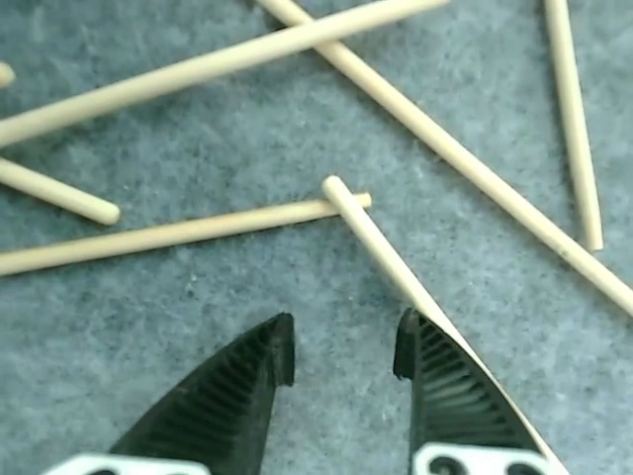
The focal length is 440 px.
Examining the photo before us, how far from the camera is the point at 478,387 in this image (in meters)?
0.093

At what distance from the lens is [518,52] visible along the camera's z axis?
5.03 inches

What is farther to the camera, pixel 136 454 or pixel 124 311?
pixel 124 311

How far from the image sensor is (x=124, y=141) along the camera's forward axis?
0.116 metres

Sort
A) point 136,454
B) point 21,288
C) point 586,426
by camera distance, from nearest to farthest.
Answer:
point 136,454 < point 21,288 < point 586,426

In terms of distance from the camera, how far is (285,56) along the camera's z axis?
0.392 feet

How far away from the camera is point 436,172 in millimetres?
127

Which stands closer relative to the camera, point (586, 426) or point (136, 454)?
point (136, 454)

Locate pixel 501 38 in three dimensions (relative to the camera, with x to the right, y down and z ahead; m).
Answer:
(0.049, -0.057, 0.127)

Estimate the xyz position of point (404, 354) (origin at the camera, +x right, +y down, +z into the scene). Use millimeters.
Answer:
(19, 29, 113)

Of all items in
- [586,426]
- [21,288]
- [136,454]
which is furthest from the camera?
[586,426]

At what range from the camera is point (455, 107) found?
0.127 meters

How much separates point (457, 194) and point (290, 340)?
2.45 inches

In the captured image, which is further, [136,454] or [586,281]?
[586,281]

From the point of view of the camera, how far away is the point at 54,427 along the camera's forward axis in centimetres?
11.7

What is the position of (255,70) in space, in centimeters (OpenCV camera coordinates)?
(-1.9, -4.4, 11.9)

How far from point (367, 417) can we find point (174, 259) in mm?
70

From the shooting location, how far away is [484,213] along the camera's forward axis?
0.424ft

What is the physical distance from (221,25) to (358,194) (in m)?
0.057

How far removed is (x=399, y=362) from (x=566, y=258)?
2.35 inches

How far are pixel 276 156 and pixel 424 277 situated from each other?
0.177 ft

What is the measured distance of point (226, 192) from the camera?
0.120m

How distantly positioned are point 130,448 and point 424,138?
0.100m
